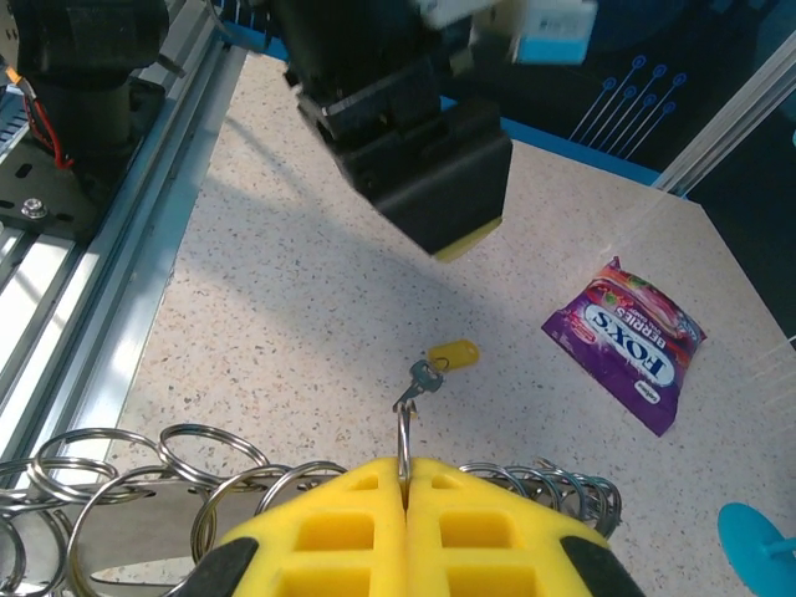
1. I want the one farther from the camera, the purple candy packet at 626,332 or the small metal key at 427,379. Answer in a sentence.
Seen from the camera, of the purple candy packet at 626,332 and the small metal key at 427,379 the further one is the purple candy packet.
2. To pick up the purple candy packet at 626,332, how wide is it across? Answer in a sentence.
A grasp on the purple candy packet at 626,332 requires a jaw opening of about 11.9 cm.
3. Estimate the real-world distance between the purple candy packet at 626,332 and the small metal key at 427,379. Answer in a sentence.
From the purple candy packet at 626,332 to the small metal key at 427,379 it is 20.8 cm.
